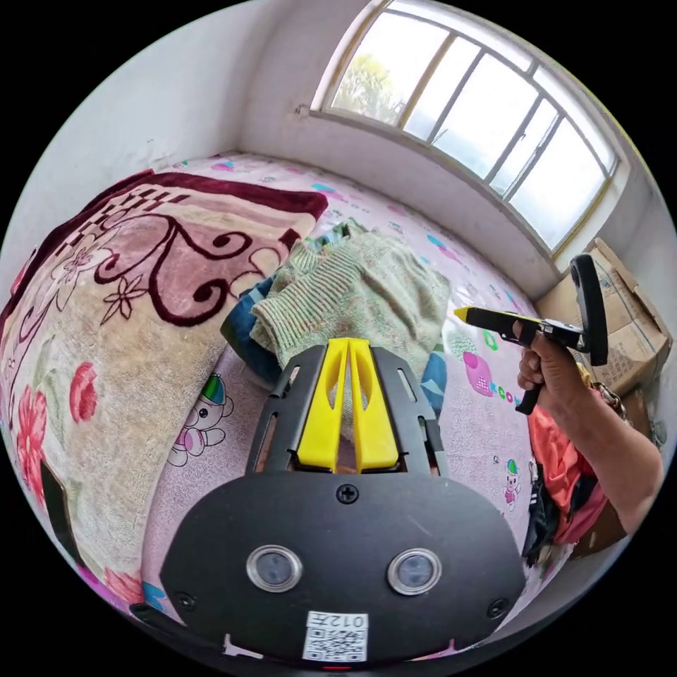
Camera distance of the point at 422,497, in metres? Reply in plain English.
The point at 422,497 has a depth from the camera of 0.045 m.

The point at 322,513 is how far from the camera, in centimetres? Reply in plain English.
The point at 322,513 is at a depth of 4.2 cm.

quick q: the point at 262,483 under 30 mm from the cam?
No.

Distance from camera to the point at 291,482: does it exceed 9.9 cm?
No.

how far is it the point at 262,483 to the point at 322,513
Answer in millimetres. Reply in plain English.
The straight-line distance between the point at 262,483 and the point at 322,513 is 20 mm.

